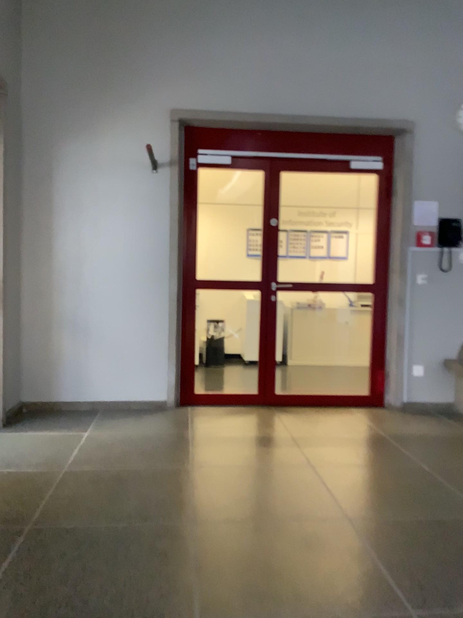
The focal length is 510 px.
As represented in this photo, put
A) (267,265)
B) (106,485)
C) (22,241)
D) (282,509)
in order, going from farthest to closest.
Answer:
(267,265) → (22,241) → (106,485) → (282,509)

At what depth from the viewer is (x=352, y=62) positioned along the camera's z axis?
430 cm

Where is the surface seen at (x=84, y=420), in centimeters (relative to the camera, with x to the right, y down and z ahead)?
(-111, 89, 387)

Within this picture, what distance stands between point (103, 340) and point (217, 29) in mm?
2744

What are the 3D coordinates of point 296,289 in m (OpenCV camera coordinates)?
(0.57, -0.11, 4.41)

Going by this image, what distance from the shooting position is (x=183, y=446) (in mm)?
3305

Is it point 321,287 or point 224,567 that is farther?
point 321,287

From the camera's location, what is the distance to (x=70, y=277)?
419 cm

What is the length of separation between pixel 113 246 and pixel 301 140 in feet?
6.02

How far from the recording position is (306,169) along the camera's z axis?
4.40 metres

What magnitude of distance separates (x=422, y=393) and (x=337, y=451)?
5.30 ft

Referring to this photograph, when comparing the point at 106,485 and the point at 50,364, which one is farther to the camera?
the point at 50,364

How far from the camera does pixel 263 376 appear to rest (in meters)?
4.48

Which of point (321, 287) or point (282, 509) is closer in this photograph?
point (282, 509)

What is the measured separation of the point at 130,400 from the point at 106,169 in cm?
193

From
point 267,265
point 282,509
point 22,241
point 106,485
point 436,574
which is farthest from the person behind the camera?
point 267,265

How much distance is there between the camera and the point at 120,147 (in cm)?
417

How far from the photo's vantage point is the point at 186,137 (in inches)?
166

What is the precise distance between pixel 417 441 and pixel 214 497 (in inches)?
65.1

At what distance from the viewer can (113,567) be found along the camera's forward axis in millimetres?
1911

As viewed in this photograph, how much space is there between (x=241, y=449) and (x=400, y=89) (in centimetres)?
327

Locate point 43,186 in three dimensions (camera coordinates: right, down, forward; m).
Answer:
(-1.52, -0.94, 4.12)

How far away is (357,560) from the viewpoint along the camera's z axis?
6.59 ft
